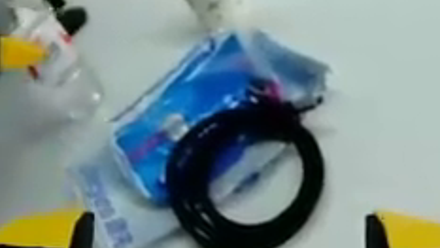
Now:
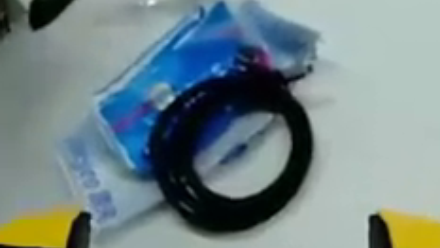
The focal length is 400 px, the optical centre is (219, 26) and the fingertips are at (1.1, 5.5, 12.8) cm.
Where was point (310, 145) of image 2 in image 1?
[321, 172]
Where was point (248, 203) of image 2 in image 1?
[261, 229]
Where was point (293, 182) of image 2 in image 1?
[305, 209]
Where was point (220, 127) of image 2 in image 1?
[232, 157]
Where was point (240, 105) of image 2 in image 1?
[252, 134]
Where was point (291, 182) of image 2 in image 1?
[303, 209]
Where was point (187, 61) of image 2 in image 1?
[200, 92]
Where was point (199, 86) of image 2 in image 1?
[212, 117]
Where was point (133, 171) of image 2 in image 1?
[148, 199]
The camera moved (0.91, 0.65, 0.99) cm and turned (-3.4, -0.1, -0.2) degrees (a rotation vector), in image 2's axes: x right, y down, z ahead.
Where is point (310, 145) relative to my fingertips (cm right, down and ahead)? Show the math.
In image 1: (321, 172)
Lens distortion: too large to triangulate
Depth ≈ 22.4 cm
Right of the camera ≈ 5.3 cm
Down from the camera ≈ 7.0 cm
From the fingertips = (right, down, depth) - fingertips = (5.3, 7.0, 22.4) - (1.1, 5.5, 12.8) = (4.2, 1.5, 9.6) cm
Would the fingertips close on that exact spot? no
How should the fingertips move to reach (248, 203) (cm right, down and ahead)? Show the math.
In image 1: (261, 229)
Lens distortion: too large to triangulate
Depth ≈ 21.2 cm
Right of the camera ≈ 1.6 cm
Down from the camera ≈ 10.1 cm
From the fingertips = (right, down, depth) - fingertips = (1.6, 10.1, 21.2) - (1.1, 5.5, 12.8) = (0.5, 4.6, 8.4) cm
Would the fingertips close on that exact spot? no
